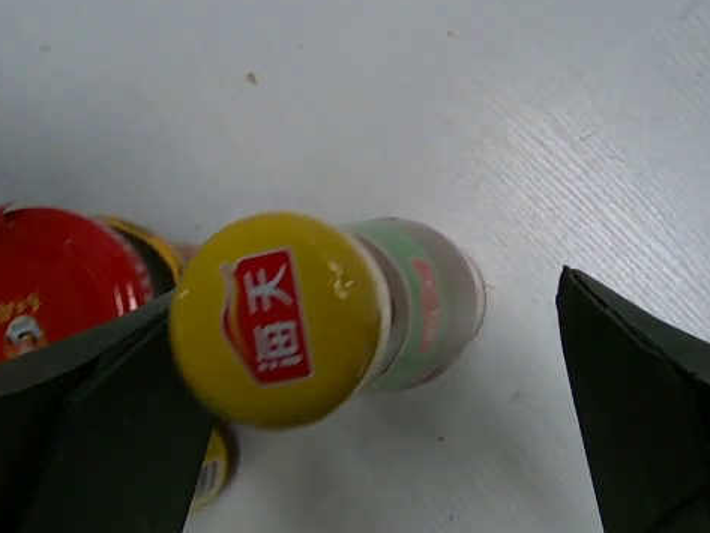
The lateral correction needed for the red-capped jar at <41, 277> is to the left.
